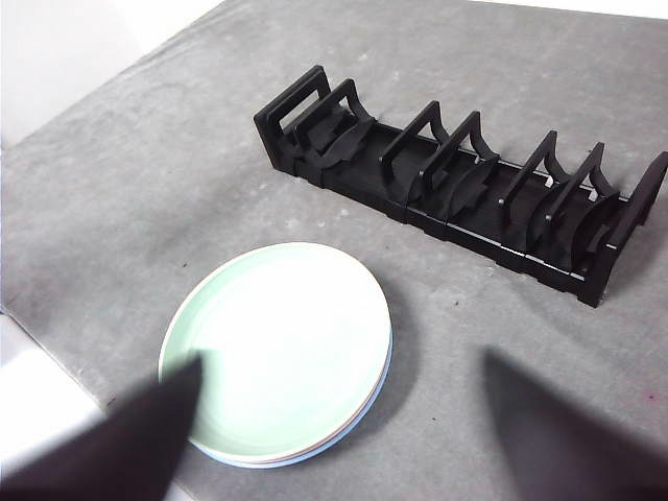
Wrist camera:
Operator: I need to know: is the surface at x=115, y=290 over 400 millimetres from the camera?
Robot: Yes
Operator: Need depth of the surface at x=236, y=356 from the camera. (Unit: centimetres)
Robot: 43.0 centimetres, roughly.
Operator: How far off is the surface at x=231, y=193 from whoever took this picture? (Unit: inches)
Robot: 23.3 inches or so.
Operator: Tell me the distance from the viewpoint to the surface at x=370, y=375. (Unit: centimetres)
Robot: Looks like 37.9 centimetres.
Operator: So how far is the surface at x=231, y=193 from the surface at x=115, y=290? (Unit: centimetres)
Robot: It comes to 17.5 centimetres.
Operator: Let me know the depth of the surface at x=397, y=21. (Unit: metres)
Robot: About 0.783 metres from the camera.
